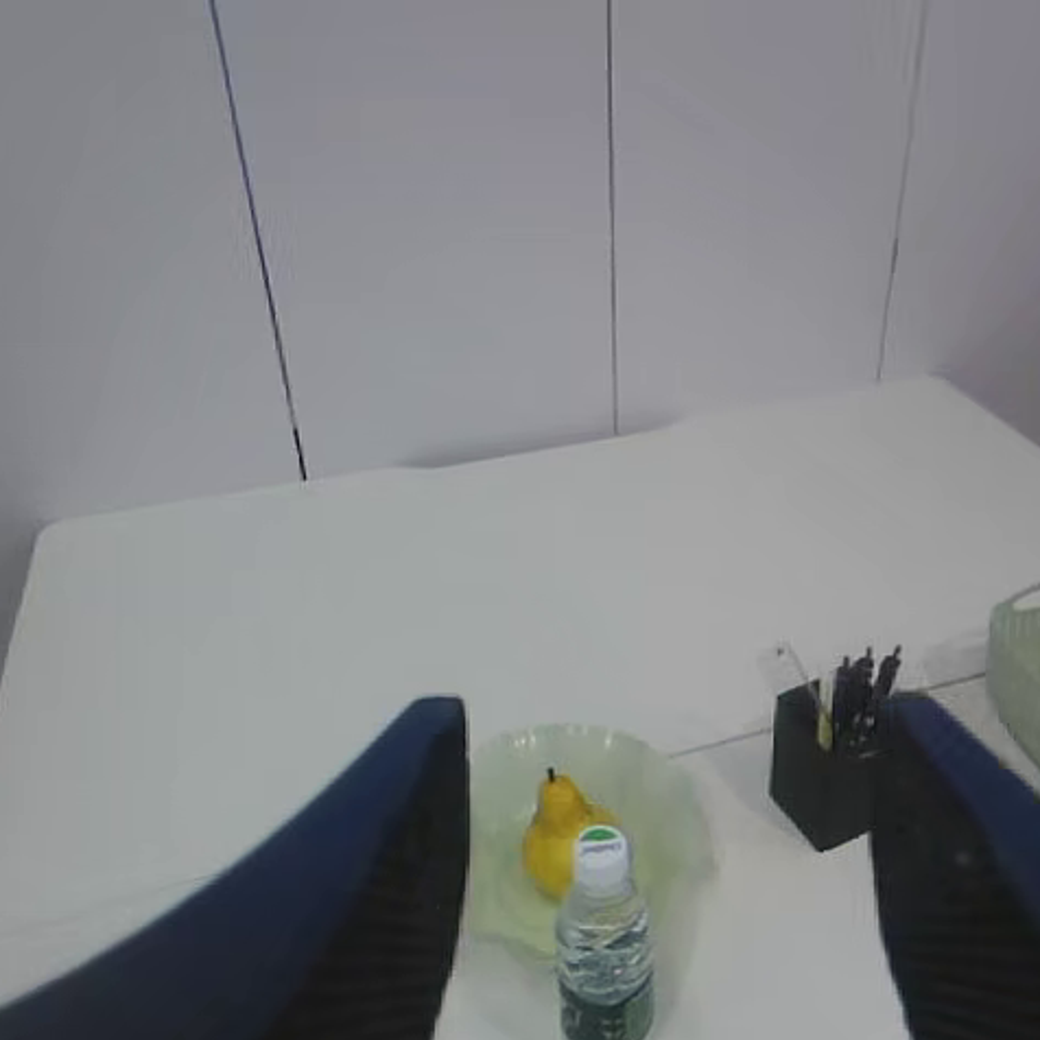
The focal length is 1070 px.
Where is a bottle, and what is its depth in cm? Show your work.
Pixel: (601, 918)
Opposite edges: (558, 939), (648, 935)
Apparent size = √((648 - 558)² + (939 - 935)²) = 90 px
True size ≈ 5.3 cm
Depth = focal length × true size / apparent size = 1070 × 5.3 / 90 = 63.0 cm
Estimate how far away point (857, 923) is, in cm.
77.7
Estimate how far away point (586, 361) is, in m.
1.37
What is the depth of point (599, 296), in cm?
132.7
